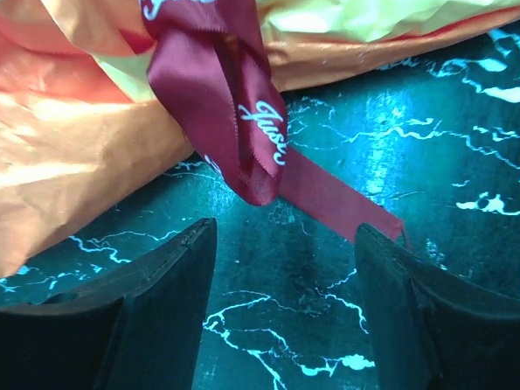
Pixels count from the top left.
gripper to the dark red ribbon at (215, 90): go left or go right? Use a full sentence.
The dark red ribbon at (215, 90) is positioned to the gripper's left.
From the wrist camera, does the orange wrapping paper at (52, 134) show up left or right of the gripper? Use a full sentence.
To center on the orange wrapping paper at (52, 134), the arm must translate left.
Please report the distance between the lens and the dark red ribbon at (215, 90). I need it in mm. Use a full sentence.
The scene depth at the dark red ribbon at (215, 90) is 128 millimeters.
